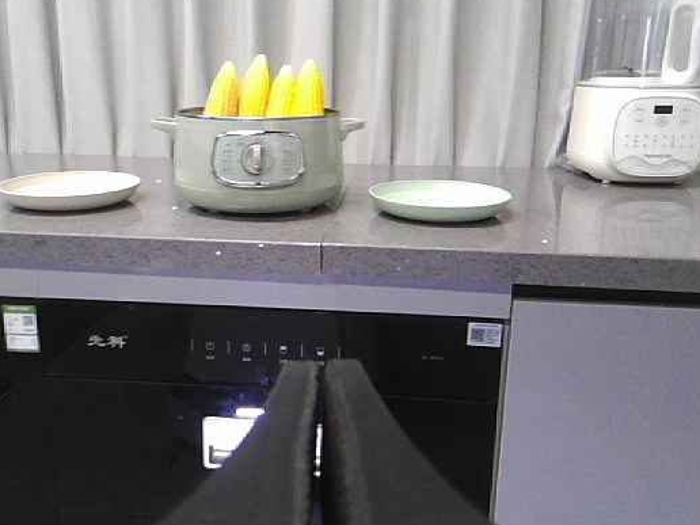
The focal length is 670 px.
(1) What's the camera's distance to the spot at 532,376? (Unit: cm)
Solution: 83.1cm.
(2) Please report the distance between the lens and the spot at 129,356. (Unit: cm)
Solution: The spot at 129,356 sits about 86.6cm away.
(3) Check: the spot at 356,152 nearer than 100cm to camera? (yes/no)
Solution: no
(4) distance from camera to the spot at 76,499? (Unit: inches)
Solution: 36.9in, roughly.
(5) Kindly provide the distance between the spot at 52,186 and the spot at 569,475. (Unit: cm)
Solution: It comes to 84.4cm.
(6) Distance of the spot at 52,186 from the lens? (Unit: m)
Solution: Looks like 1.027m.
